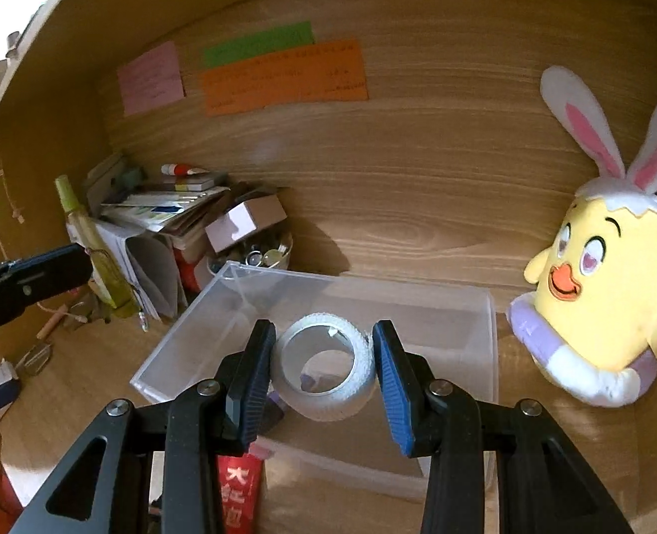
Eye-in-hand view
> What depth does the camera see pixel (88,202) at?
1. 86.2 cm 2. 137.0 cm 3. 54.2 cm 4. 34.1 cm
4
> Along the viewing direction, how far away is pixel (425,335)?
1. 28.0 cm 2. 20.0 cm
1
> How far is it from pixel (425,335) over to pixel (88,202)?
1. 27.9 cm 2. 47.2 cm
2
